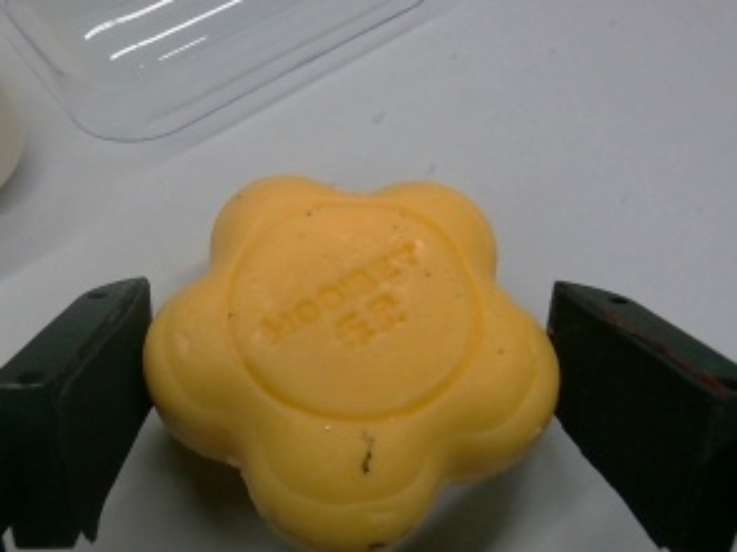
- How broad is the flower-shaped yellow soap seen at (352, 367)? In centimeters, please.
- 5.1 centimeters
